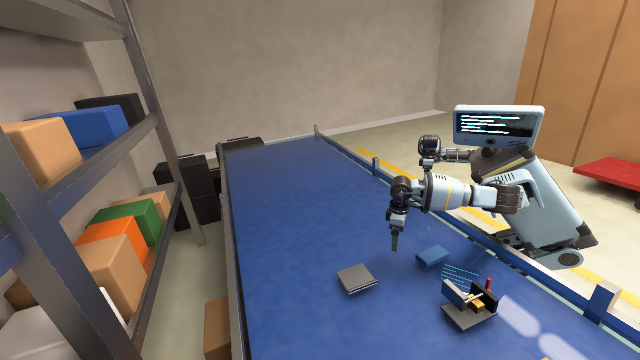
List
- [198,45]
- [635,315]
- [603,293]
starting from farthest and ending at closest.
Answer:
[198,45]
[635,315]
[603,293]

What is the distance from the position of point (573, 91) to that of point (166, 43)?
6.077 m

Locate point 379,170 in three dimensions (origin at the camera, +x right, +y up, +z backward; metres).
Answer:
(0.407, 0.065, -1.799)

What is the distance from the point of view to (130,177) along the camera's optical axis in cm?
210.7

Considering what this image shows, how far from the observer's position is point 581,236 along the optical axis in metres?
1.223

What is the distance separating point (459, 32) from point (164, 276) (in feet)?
23.293

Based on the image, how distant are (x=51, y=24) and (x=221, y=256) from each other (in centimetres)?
189.5

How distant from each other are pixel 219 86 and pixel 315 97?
2.010m

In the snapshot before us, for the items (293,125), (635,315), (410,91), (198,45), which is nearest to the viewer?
(635,315)

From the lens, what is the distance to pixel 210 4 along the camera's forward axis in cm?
463.2

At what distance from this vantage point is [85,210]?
4.664 feet

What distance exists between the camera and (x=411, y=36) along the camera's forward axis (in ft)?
20.203

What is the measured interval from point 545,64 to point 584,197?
1792 mm

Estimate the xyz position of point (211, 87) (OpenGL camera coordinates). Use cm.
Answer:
(-210.7, 179.7, -510.6)

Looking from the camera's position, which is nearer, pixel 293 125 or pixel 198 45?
pixel 198 45

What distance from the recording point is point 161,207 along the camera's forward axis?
1684mm

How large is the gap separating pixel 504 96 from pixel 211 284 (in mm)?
6124

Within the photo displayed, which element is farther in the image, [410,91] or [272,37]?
[410,91]

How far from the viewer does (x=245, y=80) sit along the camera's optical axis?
527.0 cm

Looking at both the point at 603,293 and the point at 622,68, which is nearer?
the point at 603,293

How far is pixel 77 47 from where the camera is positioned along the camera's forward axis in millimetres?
1766

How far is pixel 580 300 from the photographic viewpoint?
811 mm

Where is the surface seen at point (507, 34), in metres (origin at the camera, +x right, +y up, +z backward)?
(3.548, 2.753, -4.974)
